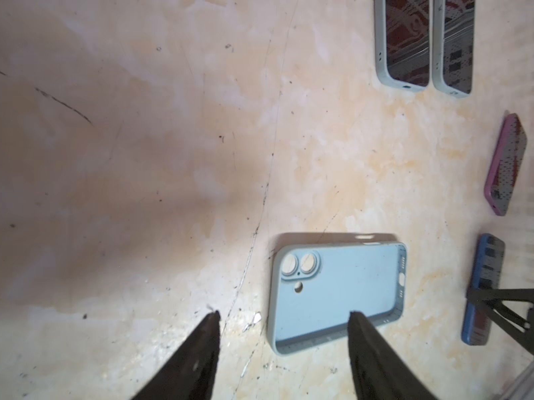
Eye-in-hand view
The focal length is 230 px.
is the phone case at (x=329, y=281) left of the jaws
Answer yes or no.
No
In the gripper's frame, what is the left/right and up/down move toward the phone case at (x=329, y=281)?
4.0 cm right, 5.6 cm down
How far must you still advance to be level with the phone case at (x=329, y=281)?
7.9 cm
